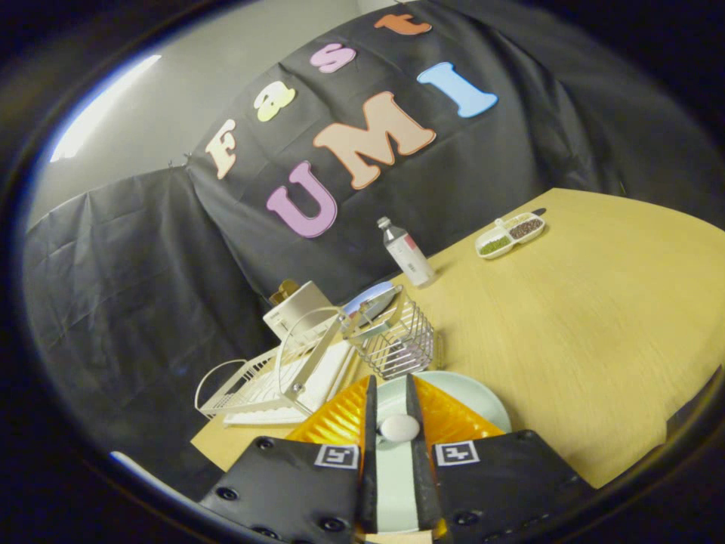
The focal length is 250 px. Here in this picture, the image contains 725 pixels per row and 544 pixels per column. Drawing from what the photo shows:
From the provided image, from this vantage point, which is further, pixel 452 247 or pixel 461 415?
pixel 452 247

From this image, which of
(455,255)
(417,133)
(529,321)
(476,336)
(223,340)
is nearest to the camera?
(529,321)

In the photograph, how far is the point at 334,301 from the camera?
112.8cm

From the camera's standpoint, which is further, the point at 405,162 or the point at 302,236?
the point at 302,236

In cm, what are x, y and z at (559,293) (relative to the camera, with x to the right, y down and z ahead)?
(21.6, 2.5, 21.0)

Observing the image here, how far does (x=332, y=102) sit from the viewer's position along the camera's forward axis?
29.71 inches

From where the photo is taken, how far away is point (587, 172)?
458 millimetres

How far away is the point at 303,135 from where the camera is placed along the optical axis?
85.8 centimetres

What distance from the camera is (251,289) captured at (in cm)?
120.1

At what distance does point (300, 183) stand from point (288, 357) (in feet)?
2.50

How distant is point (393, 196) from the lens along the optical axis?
84.0 centimetres

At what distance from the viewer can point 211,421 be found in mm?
504

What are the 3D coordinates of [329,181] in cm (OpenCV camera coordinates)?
(-13.5, -40.2, 90.3)

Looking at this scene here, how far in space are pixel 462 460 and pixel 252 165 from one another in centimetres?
128.2

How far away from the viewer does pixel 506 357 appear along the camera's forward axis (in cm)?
18.8

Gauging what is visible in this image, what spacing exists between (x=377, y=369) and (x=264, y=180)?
106.1 cm

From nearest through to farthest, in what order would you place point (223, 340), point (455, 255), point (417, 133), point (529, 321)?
point (529, 321) → point (455, 255) → point (417, 133) → point (223, 340)

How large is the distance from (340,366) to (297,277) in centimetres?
81.5

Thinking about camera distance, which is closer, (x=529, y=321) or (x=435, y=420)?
(x=435, y=420)

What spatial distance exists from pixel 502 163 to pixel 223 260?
1.31m

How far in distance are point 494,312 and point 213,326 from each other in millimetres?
1087

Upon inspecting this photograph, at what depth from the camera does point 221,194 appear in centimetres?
111.0

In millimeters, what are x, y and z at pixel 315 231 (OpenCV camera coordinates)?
(-202, -196, 1024)
